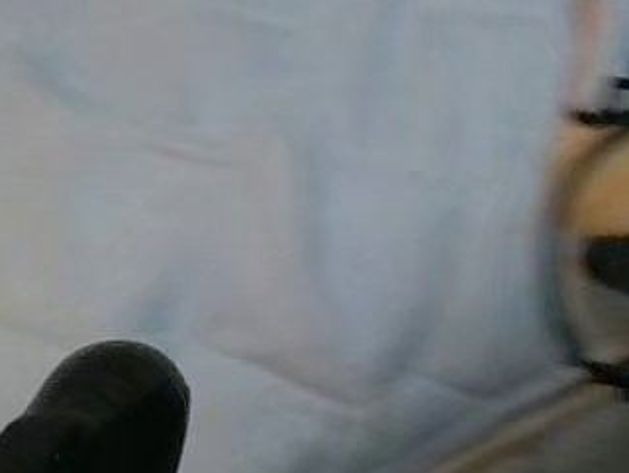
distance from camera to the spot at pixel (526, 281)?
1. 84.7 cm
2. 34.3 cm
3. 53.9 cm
2
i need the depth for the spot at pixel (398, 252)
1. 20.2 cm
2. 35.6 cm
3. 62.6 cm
2
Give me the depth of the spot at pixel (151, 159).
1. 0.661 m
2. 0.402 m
2
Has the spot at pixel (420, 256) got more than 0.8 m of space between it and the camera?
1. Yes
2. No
2
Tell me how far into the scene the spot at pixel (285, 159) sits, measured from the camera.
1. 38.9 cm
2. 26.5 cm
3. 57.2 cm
1
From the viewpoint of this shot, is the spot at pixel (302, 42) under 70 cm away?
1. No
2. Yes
2
